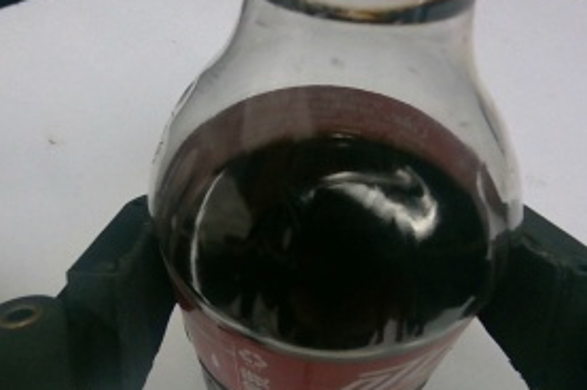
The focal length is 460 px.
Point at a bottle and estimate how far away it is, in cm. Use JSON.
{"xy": [335, 193], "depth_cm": 6.5}
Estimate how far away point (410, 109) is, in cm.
6.3
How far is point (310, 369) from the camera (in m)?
0.071
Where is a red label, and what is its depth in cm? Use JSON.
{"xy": [306, 388], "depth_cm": 7.7}
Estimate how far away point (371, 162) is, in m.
0.064
